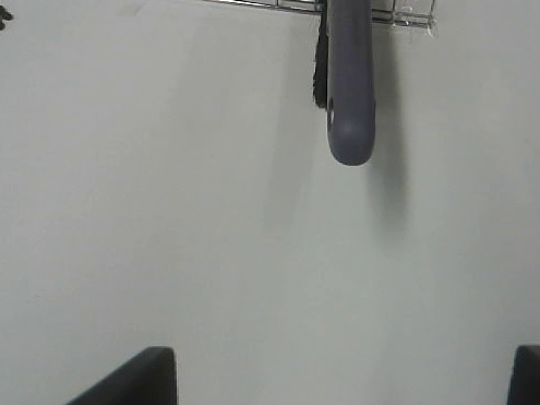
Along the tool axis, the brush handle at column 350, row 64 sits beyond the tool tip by 24.0cm.
